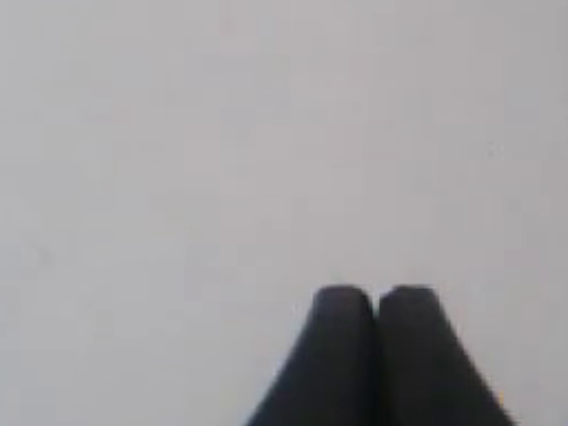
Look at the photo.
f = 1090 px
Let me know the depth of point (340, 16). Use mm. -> Around 753 mm.
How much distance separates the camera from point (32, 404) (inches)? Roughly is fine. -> Around 24 in.
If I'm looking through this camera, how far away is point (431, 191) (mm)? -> Around 641 mm.
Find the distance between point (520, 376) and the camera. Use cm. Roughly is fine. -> Around 56 cm.
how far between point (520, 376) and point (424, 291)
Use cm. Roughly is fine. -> Around 7 cm.
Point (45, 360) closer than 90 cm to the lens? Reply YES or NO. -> YES.
